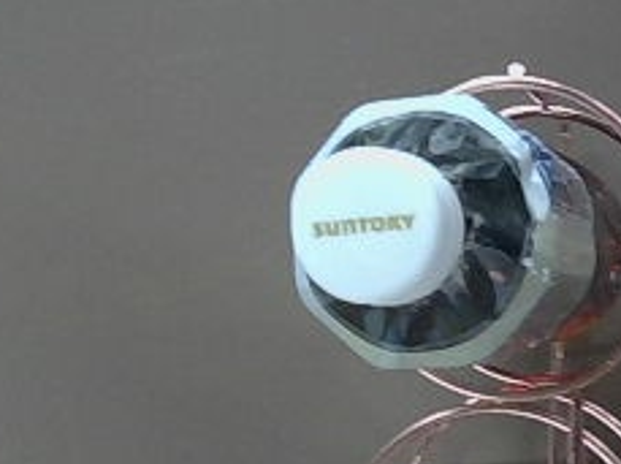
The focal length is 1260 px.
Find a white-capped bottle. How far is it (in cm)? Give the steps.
Position in the image: (454, 245)
Edges: (442, 97), (472, 361)
Size in pixels = √((472 − 442)² + (361 − 97)²) = 266 px
Actual size ≈ 5.9 cm
Distance from the camera = focal length × actual size ÷ size in pixels = 1260 × 5.9 ÷ 266 = 27.9 cm
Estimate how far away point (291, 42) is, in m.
0.446
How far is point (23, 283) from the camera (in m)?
0.452
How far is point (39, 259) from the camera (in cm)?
45.1
